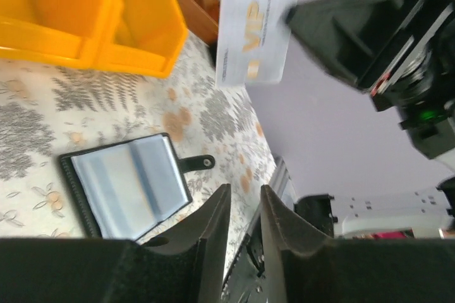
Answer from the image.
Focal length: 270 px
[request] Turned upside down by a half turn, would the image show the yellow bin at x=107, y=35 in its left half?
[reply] no
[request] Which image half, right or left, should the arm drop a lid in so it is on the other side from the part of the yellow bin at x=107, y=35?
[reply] right
